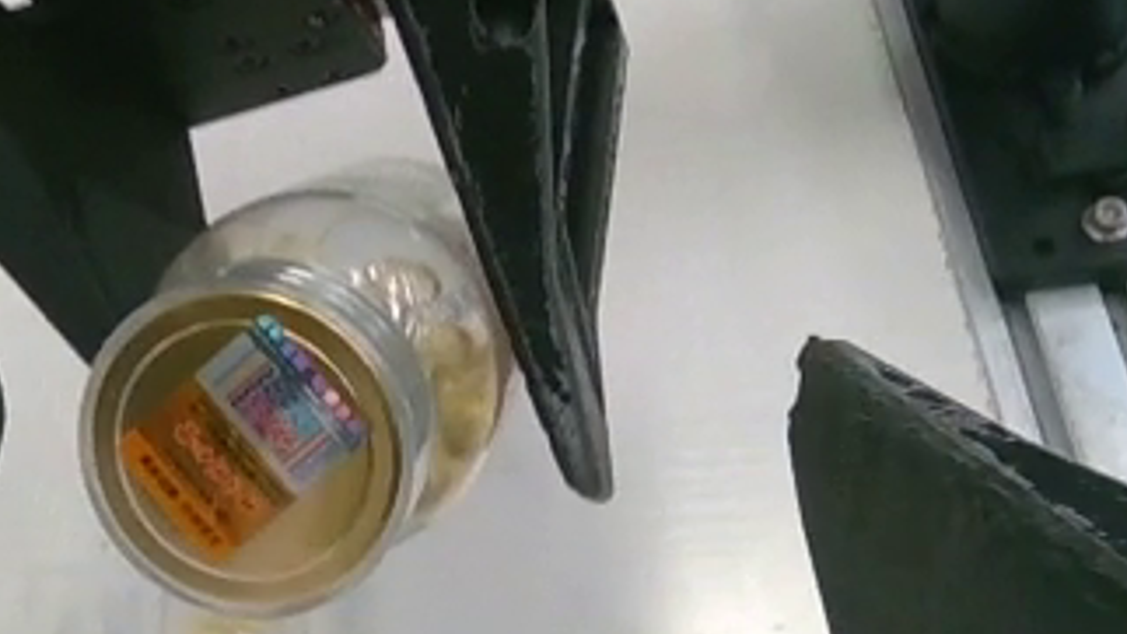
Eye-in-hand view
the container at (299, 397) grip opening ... 6 centimeters
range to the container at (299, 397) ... 16 centimeters
